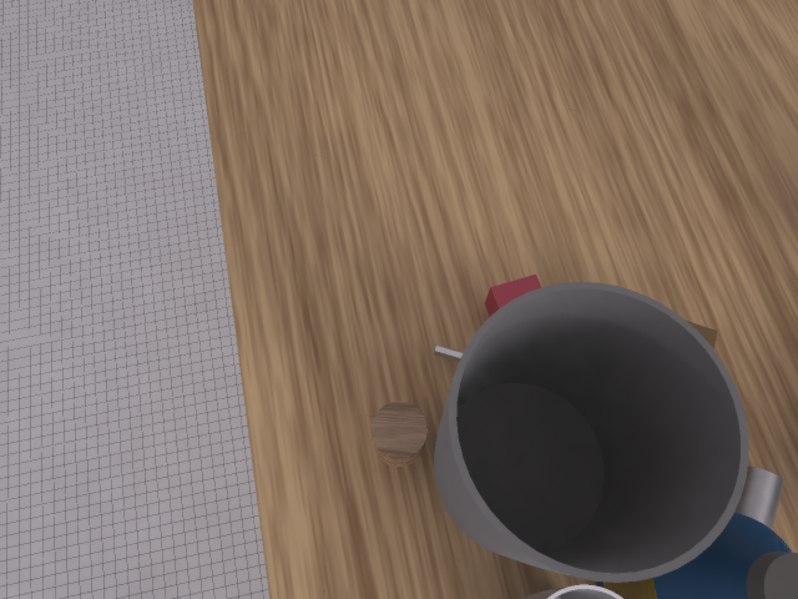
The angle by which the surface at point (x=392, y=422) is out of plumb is 90°.
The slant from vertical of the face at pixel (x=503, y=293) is 90°.
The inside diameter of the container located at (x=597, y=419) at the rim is 116 mm.
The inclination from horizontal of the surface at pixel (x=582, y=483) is 0°.
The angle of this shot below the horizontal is 69°.
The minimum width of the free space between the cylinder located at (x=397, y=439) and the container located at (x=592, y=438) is 6 mm.
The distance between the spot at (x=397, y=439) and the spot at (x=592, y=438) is 139 mm.
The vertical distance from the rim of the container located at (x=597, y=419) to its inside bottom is 168 mm.
